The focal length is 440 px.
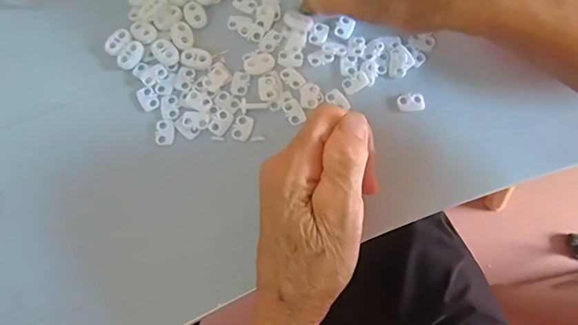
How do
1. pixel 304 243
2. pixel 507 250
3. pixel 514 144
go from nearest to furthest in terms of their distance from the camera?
pixel 304 243, pixel 514 144, pixel 507 250

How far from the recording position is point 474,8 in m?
0.24

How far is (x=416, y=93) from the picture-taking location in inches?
12.18

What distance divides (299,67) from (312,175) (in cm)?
11.6

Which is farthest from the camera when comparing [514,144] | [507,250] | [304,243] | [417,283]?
[507,250]

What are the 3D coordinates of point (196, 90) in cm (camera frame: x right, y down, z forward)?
(-6.5, -5.0, 30.8)

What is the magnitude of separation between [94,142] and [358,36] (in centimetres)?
20.0

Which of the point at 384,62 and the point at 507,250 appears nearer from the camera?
the point at 384,62

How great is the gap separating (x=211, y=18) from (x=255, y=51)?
0.04 m

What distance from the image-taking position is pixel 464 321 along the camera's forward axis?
399mm

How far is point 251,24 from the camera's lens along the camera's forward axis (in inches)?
12.76

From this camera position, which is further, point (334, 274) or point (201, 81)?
point (201, 81)

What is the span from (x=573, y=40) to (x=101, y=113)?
0.29m

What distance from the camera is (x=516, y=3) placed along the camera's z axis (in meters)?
0.23

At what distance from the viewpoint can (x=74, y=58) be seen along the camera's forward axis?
0.32 meters

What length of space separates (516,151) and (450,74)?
0.07 metres

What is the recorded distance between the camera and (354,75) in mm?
312

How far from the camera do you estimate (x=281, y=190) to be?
223mm

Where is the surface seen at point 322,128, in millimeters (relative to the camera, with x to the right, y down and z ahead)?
(18, -18, 233)

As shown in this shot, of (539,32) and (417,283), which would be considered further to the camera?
(417,283)

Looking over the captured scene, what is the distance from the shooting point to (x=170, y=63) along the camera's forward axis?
0.31 m

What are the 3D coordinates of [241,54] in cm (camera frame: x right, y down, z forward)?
(-3.4, -7.8, 31.9)

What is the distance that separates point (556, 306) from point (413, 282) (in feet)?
1.78
